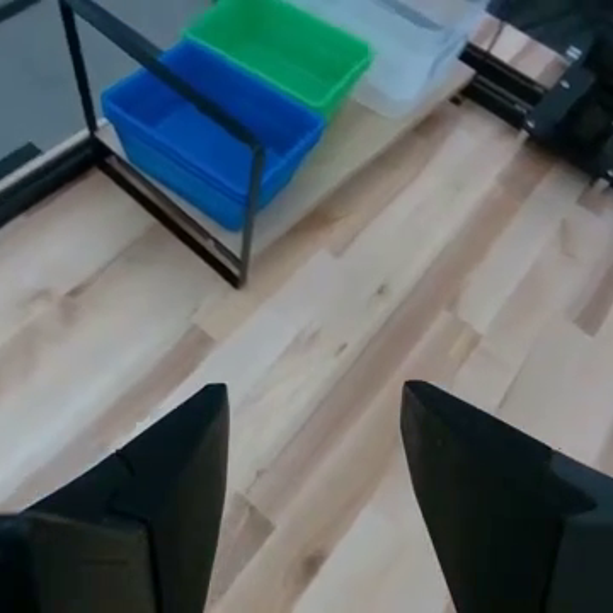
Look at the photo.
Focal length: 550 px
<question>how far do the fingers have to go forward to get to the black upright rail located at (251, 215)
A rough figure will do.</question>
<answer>approx. 13 in</answer>
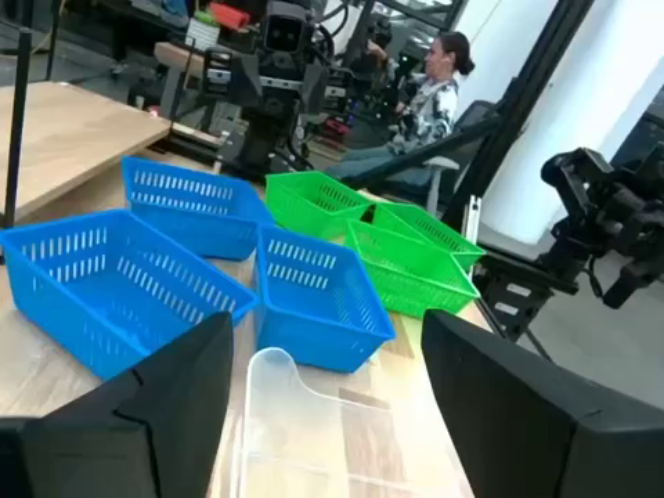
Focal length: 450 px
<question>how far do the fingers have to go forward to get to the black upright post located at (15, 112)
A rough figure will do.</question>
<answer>approx. 9 in</answer>
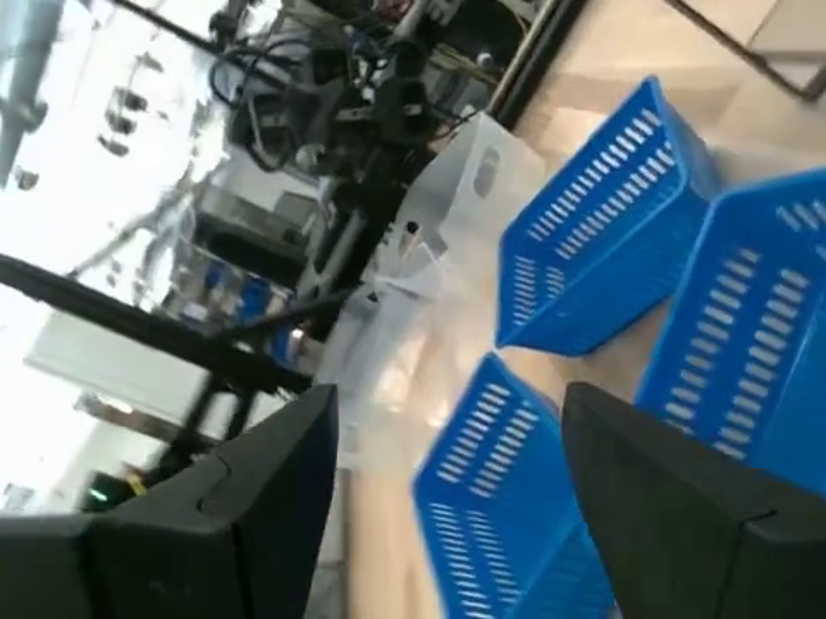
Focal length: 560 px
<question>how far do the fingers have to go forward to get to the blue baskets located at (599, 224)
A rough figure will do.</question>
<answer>approx. 12 in</answer>
